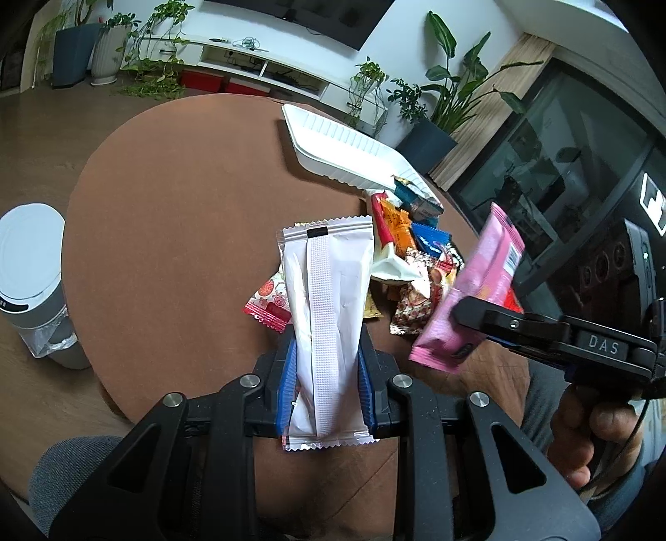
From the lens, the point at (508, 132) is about 2.24 m away.
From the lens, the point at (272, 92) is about 1.83 m away.
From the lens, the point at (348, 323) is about 0.10 m away.
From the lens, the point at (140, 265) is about 0.17 m away.
